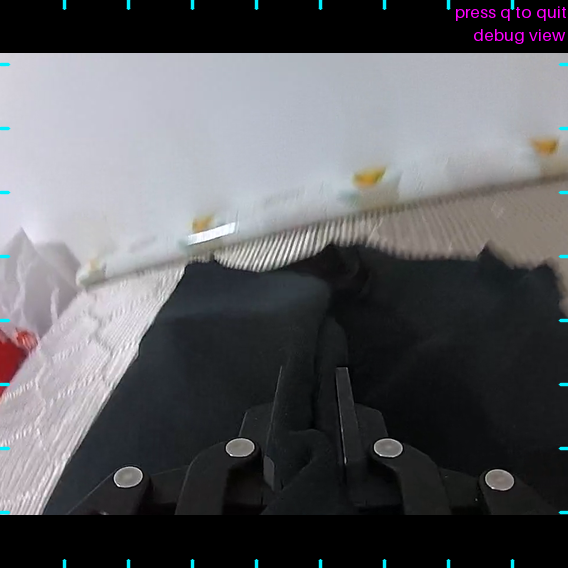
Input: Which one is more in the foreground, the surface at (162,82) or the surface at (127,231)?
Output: surface at (162,82)
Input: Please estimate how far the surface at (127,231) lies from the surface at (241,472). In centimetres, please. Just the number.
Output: 59.3
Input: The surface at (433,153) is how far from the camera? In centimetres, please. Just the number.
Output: 42.8
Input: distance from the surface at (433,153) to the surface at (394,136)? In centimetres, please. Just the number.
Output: 5.7
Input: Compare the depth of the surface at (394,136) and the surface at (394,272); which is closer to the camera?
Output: surface at (394,272)
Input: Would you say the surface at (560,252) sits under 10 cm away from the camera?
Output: nope
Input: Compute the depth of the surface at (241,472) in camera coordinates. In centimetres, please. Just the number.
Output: 7.6
